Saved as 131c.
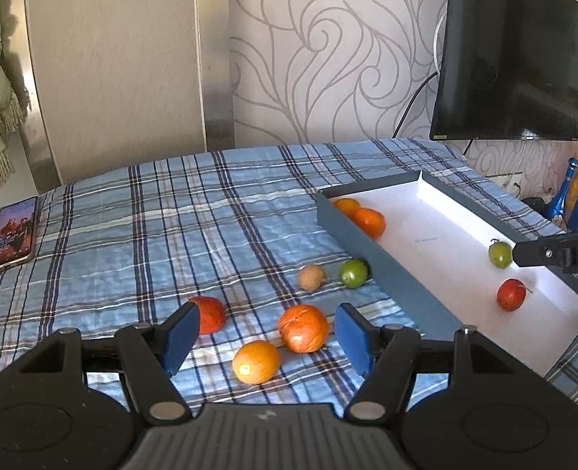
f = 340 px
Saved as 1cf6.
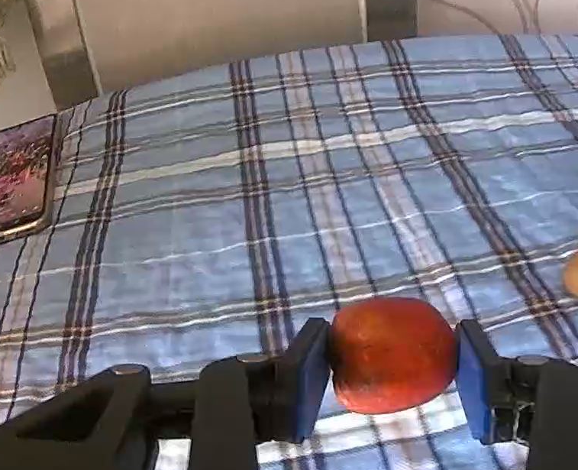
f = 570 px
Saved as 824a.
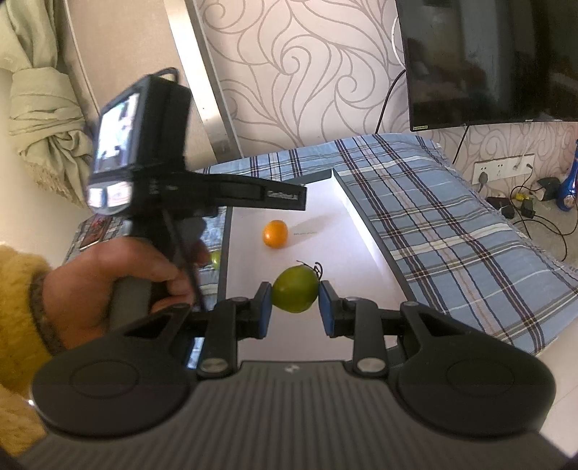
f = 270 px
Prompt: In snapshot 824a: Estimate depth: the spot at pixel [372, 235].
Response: Looks like 0.288 metres.

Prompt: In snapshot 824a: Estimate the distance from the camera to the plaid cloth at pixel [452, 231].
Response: Somewhere near 0.307 metres.

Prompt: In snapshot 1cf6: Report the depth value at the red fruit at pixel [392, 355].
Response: It's roughly 0.129 metres from the lens.

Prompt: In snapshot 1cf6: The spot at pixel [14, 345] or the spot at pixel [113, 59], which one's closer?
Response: The spot at pixel [14, 345] is nearer.

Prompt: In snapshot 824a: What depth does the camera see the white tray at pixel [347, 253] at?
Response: 0.319 metres from the camera.

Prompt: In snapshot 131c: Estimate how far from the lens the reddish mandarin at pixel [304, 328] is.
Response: About 0.245 metres.

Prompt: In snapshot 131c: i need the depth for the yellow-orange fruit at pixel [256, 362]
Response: Estimated at 0.224 metres.

